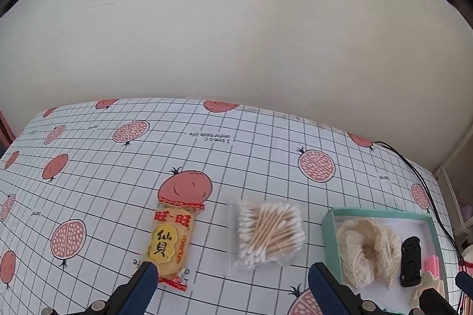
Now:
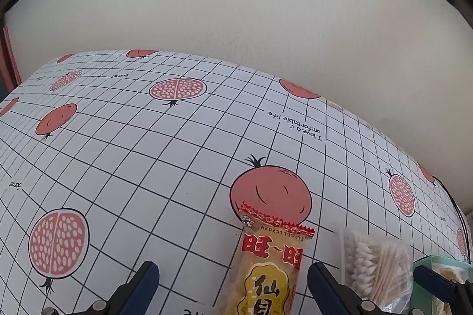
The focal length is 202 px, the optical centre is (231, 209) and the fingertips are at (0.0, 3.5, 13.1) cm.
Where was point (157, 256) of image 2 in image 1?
[120, 233]
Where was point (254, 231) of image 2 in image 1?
[161, 209]
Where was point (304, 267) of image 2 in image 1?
[200, 229]
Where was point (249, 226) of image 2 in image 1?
[159, 207]
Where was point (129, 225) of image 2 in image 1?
[106, 220]
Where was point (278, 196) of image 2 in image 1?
[187, 189]
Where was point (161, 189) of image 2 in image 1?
[121, 198]
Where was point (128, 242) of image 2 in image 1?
[106, 230]
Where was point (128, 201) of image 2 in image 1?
[105, 208]
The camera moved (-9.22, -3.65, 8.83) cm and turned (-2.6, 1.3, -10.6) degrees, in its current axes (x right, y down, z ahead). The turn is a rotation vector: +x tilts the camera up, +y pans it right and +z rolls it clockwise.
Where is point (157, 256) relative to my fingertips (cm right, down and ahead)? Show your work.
Same point in image 1: (120, 233)
Lens distortion: large, but it has little effect on this depth
Corrected for the turn = (120, 233) rotated by (2.6, -1.3, 10.6) degrees = (112, 203)
Parallax in y = 203 − 256 = -53 px
Pixels from centre = 203 − 209 = -6 px
Depth = (focal length × move down − pixels from centre × move ahead) / parallax = (202 × (-3.65) − (-6) × 8.83) / (-53) = (-737.3 − (-52.98)) / (-53) = -684.32 / (-53) = 12.9 cm
Right of the camera ≈ -5.1 cm
Down from the camera ≈ 3.2 cm
Offset = (right, down, depth) − fingertips = (-5.1, 3.2, 12.9) − (0.0, 3.5, 13.1) = (-5.1, -0.3, -0.2) cm
Would closing now pinch that exact spot? no
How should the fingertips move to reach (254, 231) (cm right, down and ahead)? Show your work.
Same point in image 1: (161, 209)
Lens distortion: too large to triangulate
Depth ≈ 11.7 cm
Right of the camera = (x − centre x) × depth / focal length = (254 − 231) × 11.7 / 202 = 1.3 cm
Down from the camera = (y − centre y) × depth / focal length = (231 − 209) × 11.7 / 202 = 1.3 cm
Offset = (right, down, depth) − fingertips = (1.3, 1.3, 11.7) − (0.0, 3.5, 13.1) = (1.3, -2.2, -1.4) cm
Would closing now pinch that exact spot? no
